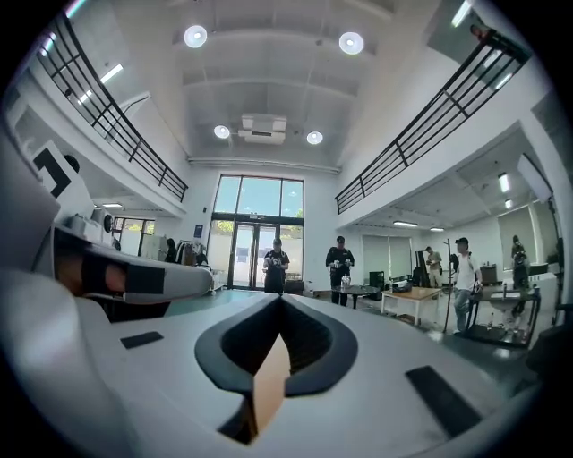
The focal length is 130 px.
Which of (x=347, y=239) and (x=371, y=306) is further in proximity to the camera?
(x=347, y=239)

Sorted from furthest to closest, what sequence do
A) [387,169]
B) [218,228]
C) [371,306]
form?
[218,228], [371,306], [387,169]

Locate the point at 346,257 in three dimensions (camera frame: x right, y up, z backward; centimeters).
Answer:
(110.7, -49.3, -229.2)

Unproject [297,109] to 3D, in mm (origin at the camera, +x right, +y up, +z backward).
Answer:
(319, 3147, -2841)

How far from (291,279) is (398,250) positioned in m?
3.900

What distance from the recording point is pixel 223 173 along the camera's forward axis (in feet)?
12.897

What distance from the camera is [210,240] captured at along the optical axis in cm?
357.1

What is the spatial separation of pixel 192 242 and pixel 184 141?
3.037 meters

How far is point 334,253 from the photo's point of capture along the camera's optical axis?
234.4 centimetres

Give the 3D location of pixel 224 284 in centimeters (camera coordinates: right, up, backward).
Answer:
(-162.3, -143.9, -327.8)

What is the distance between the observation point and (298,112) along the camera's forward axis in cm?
291.9

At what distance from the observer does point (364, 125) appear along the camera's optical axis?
242.4 cm

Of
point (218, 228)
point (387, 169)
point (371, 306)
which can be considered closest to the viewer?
point (387, 169)

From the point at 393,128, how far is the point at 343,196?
212.8cm

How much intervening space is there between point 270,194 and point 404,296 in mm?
3998

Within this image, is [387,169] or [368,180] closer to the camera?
[387,169]

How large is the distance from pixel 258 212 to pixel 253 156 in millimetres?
1769

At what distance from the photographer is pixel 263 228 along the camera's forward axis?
12.491ft

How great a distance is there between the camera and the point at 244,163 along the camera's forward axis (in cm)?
370.3

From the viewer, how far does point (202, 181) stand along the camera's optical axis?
3730 mm

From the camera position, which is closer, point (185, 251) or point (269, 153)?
point (185, 251)

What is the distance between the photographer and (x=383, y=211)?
264.9 cm

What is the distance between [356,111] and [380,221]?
9.831ft
